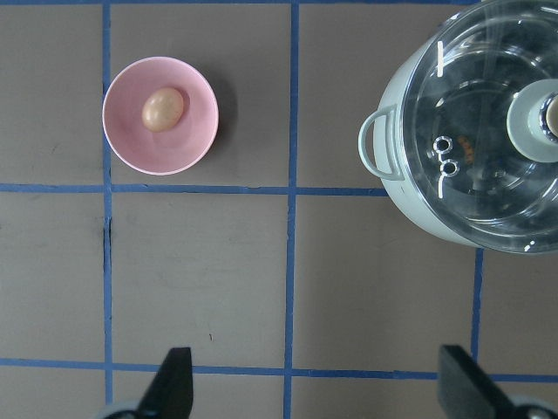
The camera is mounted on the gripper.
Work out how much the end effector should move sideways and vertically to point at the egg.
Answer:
157 millimetres left and 147 millimetres up.
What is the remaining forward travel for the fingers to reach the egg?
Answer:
352 millimetres or so.
